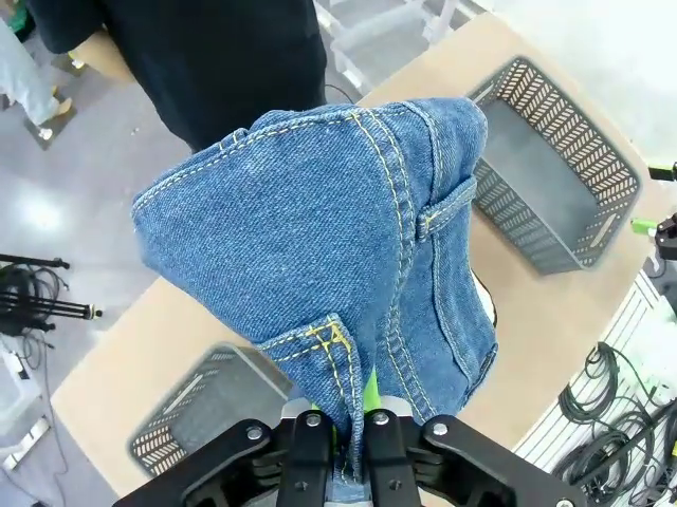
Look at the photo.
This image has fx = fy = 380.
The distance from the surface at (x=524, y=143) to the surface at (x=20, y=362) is two hundred four centimetres.
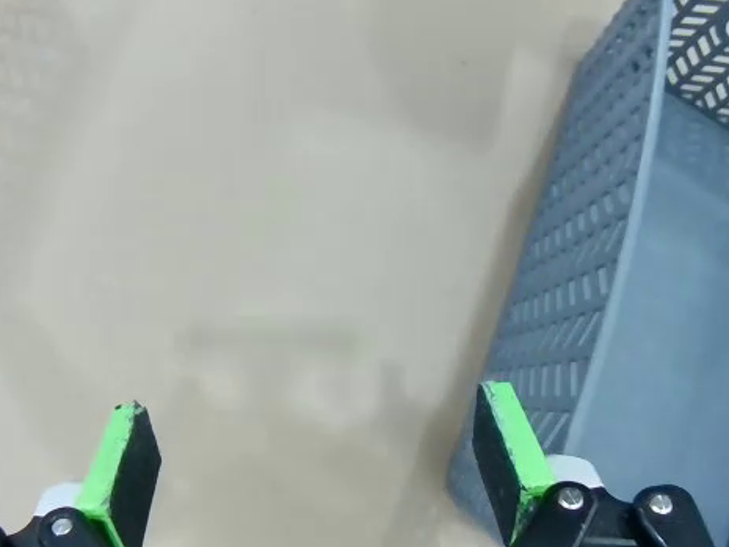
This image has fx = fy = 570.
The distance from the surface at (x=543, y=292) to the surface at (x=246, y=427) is fifteen centimetres.
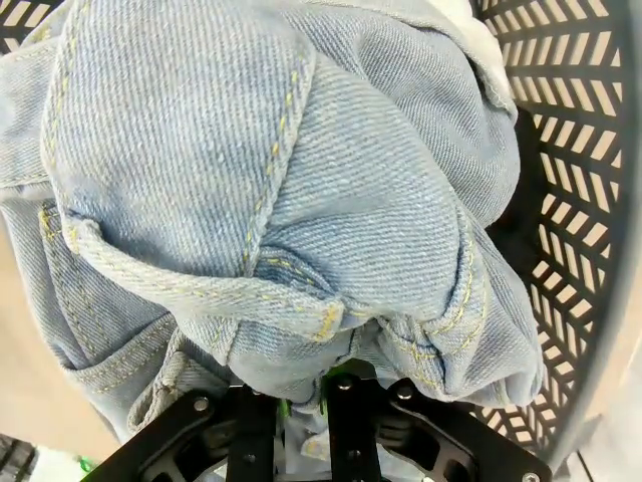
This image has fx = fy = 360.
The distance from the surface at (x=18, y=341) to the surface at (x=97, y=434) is fifteen centimetres.
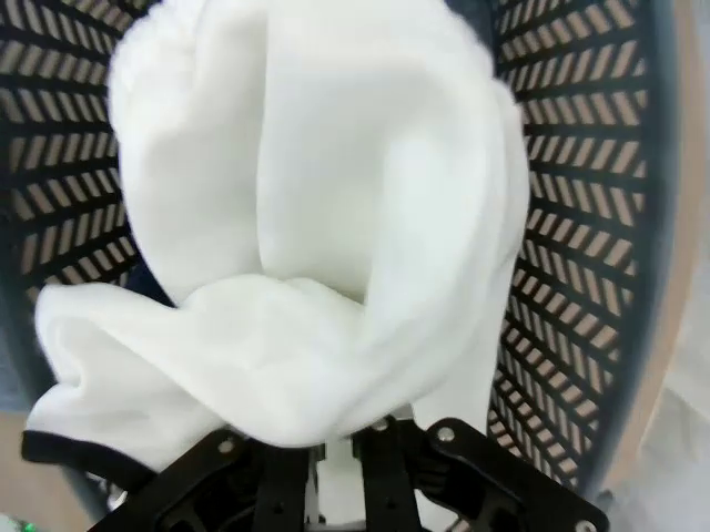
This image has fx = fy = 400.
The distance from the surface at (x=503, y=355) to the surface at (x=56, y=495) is forty-three centimetres.
